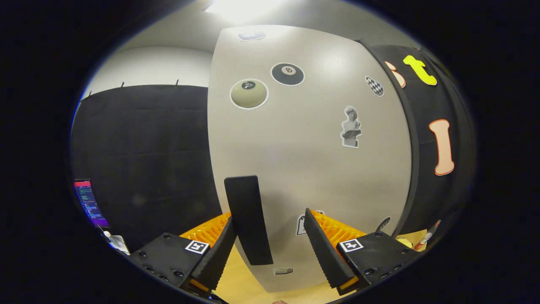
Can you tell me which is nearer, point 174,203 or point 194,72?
point 174,203

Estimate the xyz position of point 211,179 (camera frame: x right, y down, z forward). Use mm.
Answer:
(-433, 174, 893)

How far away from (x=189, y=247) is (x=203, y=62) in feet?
6.105

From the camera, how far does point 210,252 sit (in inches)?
2.42

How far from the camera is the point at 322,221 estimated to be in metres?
0.115

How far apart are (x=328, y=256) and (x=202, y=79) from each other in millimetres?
1621

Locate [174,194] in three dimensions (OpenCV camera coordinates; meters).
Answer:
(-0.658, 0.283, 0.712)

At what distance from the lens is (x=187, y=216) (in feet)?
2.416

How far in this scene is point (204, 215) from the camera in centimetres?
81.2

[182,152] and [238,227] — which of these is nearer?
[238,227]

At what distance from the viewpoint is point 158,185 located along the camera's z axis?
2.137ft

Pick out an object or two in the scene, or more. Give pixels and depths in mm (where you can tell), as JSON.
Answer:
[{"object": "light wooden table", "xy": [240, 278]}, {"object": "red-tipped marker pen", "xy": [426, 236]}, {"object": "long black bar handle", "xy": [248, 219], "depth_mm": 120}, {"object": "lit screen", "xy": [90, 202]}]

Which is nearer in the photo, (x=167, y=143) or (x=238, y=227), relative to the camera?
(x=238, y=227)

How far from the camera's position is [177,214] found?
0.695m

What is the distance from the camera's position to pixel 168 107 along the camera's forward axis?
0.746 metres

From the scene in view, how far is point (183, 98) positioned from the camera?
83.0 cm

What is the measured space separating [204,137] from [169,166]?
13.89 inches

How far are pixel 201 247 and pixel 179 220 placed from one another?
978mm
